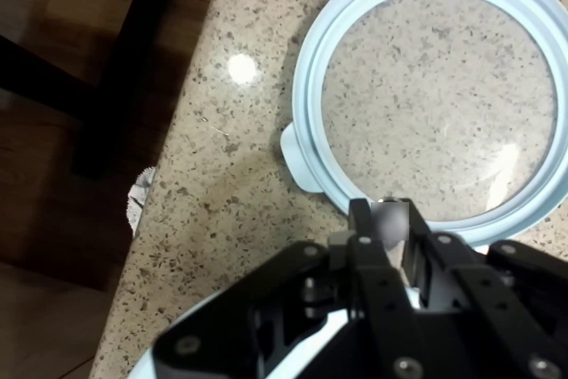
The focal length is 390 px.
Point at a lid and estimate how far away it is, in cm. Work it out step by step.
Position in the image: (440, 93)
Edges: (322, 110), (555, 110)
Apparent size = 555 - 322 = 233 px
Actual size ≈ 15.1 cm
Depth = focal length * actual size / apparent size = 390 * 15.1 / 233 = 25.3 cm
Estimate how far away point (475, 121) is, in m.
0.251
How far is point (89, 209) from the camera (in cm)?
110.6
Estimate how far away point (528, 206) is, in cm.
24.4
